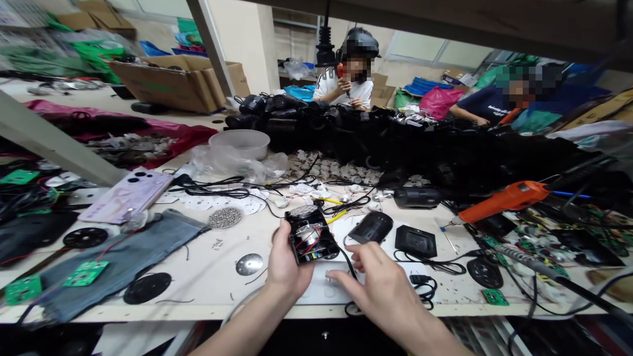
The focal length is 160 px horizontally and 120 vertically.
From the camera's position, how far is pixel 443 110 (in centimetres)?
194.7

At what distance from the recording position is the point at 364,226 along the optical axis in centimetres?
37.2

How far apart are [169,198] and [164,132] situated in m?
0.48

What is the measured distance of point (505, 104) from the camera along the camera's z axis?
1262mm

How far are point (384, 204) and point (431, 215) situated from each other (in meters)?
0.14

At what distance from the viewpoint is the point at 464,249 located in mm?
372

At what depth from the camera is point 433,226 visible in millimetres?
419

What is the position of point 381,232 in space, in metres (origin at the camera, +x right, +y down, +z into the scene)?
(0.155, 0.169, 0.369)

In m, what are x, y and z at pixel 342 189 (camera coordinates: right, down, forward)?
(0.085, 0.047, 0.496)

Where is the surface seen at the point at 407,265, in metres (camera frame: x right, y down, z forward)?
(0.189, 0.240, 0.319)

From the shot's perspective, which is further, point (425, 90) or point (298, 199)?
point (425, 90)

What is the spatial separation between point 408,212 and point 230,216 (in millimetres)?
476

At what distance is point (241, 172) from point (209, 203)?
124 millimetres

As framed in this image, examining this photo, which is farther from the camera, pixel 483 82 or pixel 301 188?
pixel 483 82

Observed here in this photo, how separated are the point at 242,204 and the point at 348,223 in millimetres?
274

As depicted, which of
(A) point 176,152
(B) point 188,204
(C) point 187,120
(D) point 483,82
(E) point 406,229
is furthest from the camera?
(D) point 483,82

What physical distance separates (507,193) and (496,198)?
0.02m

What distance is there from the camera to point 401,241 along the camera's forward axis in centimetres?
36.0

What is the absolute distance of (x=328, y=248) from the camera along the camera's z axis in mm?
279

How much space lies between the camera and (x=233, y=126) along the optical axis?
0.69 metres

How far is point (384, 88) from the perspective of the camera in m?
2.42

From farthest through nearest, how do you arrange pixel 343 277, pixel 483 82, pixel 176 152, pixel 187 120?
1. pixel 483 82
2. pixel 187 120
3. pixel 176 152
4. pixel 343 277

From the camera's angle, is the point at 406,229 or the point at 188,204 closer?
the point at 406,229
